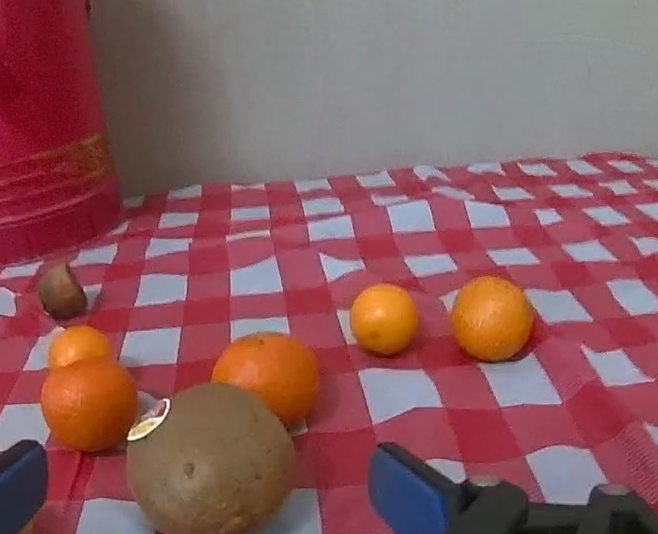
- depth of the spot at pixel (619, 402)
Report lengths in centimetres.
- Its depth is about 22.5 cm.
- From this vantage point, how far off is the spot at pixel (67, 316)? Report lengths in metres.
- Close to 0.319 m.
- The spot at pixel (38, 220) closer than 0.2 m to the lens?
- No
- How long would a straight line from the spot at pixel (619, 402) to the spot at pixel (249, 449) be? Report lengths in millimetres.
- Roughly 156 mm in a straight line.
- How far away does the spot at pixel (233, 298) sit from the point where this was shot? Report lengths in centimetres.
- Estimated at 33.7 cm.
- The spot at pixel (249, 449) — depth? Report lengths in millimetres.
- Approximately 171 mm.
